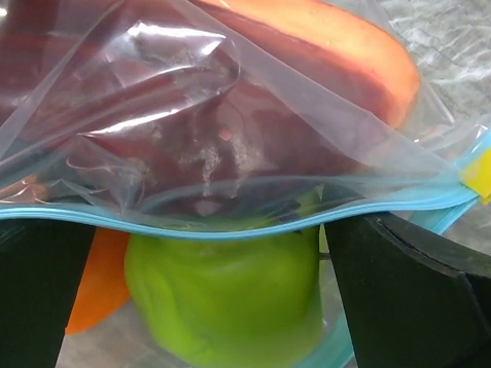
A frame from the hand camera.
What is the distance that the fingertips are from the green fruit, in inches? about 1.7 inches
